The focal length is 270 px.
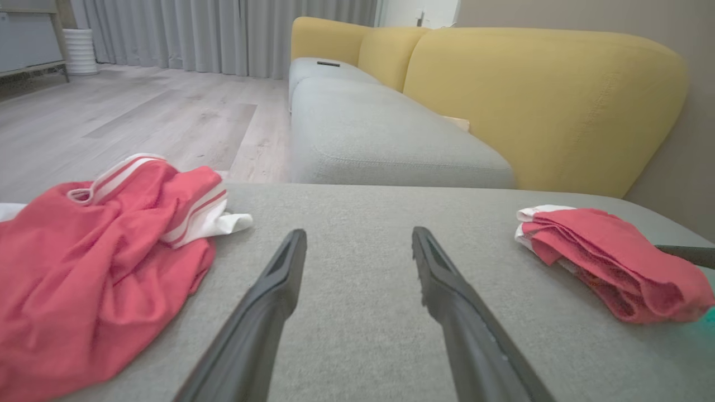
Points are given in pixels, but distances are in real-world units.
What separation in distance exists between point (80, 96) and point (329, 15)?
2542mm

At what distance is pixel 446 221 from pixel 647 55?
2.157 ft

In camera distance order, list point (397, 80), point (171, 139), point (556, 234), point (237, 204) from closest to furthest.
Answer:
point (556, 234)
point (237, 204)
point (171, 139)
point (397, 80)

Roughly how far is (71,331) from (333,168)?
1.620 ft

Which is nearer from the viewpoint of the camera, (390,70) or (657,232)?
(657,232)

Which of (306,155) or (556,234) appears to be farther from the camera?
(306,155)

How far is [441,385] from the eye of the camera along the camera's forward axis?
16.8 centimetres

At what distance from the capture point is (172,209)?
0.672 ft

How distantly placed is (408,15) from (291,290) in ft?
9.127

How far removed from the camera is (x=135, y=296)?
163 mm

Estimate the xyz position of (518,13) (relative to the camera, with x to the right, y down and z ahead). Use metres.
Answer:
(0.707, -0.884, 1.163)

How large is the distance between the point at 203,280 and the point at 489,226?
0.308 m

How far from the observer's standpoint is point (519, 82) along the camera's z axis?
76.5 centimetres

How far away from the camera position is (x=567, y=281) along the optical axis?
0.861 ft

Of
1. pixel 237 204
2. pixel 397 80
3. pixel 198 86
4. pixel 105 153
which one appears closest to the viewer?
pixel 237 204

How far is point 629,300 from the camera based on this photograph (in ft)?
0.725

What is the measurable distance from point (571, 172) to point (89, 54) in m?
3.528

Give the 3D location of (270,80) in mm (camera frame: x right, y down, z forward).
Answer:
(-1041, -1599, 3237)

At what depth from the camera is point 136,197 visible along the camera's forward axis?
23.5 cm

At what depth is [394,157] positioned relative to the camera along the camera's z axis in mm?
624

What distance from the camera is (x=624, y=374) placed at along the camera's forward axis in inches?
7.44

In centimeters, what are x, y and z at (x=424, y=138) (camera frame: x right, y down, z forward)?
(17.3, -19.4, 70.5)
